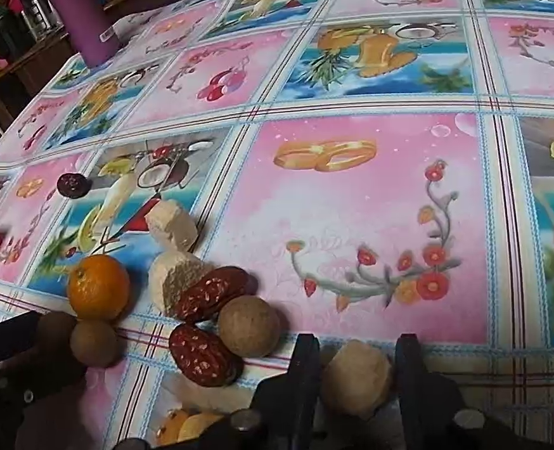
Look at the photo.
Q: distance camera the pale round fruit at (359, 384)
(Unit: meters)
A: Around 0.107 meters.
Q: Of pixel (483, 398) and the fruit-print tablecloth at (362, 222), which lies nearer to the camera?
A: Pixel (483, 398).
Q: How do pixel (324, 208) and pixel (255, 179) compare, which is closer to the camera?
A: Pixel (324, 208).
